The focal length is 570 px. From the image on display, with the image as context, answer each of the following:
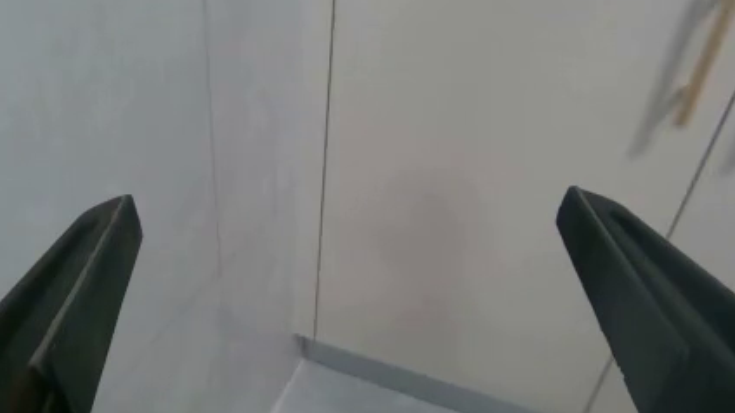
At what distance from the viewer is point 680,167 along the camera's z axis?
595mm

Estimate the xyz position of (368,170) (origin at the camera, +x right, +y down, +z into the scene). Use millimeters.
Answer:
(-1, -42, 684)

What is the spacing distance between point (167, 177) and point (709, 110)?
495 mm

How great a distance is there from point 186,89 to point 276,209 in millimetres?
236

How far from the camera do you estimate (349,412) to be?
877mm

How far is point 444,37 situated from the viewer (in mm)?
589

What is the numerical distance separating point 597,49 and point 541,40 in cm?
5.0

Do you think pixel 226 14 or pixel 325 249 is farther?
pixel 325 249

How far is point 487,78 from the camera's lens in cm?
59.8

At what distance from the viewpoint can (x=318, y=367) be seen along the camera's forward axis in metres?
0.92

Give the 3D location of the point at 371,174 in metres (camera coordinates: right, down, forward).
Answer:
(0.003, -0.038, 0.686)

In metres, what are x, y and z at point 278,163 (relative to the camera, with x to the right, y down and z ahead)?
(-0.100, -0.047, 0.624)

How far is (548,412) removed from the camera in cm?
79.7

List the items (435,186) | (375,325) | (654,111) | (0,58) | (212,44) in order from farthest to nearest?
(375,325) > (435,186) > (654,111) > (212,44) > (0,58)

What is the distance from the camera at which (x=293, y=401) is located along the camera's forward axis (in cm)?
87.1

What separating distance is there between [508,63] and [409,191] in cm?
18.2

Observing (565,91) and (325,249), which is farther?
(325,249)

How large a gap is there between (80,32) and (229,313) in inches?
14.02

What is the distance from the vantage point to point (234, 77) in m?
0.50

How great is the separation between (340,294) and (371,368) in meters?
0.19

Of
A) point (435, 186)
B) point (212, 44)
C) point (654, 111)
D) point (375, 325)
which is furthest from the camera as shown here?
point (375, 325)

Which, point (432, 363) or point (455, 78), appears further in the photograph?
point (432, 363)

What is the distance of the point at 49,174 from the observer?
0.32 meters
